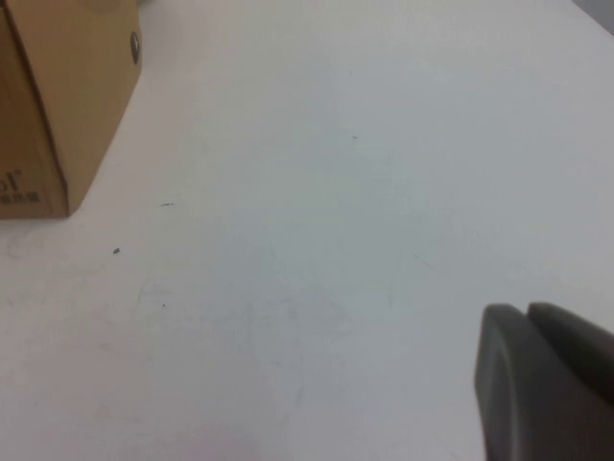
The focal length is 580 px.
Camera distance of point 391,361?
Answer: Estimated at 26 cm.
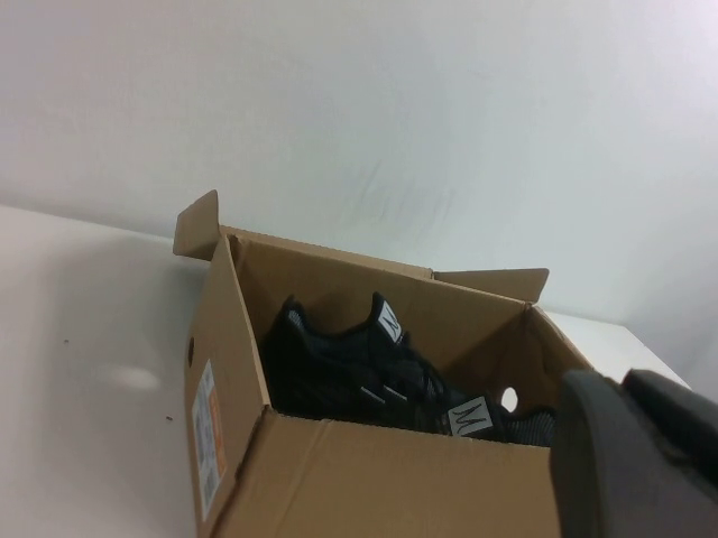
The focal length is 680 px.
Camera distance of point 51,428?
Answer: Estimated at 48 cm.
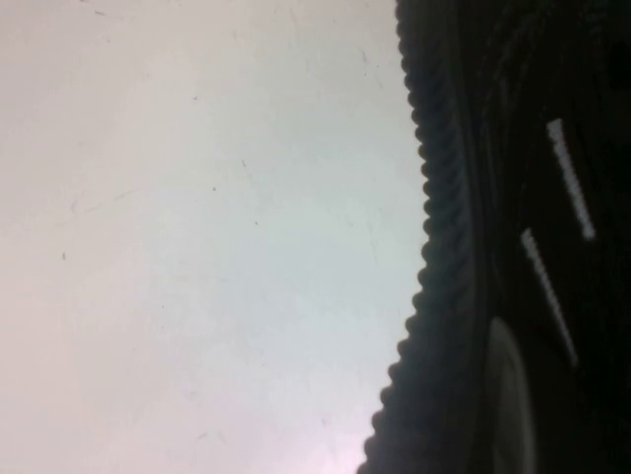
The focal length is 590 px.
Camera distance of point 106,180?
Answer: Estimated at 34 cm.
